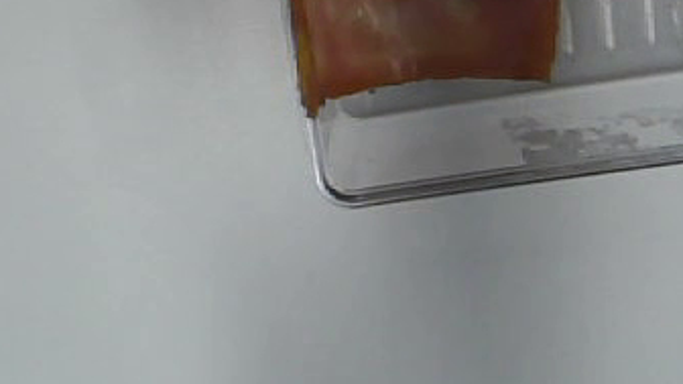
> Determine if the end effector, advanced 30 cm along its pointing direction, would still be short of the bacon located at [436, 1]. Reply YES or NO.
NO
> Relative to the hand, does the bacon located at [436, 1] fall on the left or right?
right
